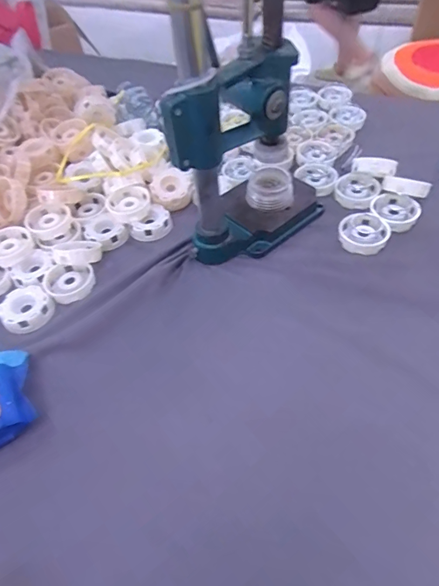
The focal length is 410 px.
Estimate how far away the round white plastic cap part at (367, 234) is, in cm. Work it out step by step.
Endpoints: (337, 232), (391, 232)
Real size ~ 7.3 cm
Size in pixels = 391 - 337 = 54 px
Distance = focal length * real size / size in pixels = 410 * 7.3 / 54 = 55.4 cm
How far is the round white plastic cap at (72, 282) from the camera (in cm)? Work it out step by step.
Endpoints: (42, 283), (95, 283)
Real size ~ 7.1 cm
Size in pixels = 95 - 42 = 53 px
Distance = focal length * real size / size in pixels = 410 * 7.1 / 53 = 54.9 cm
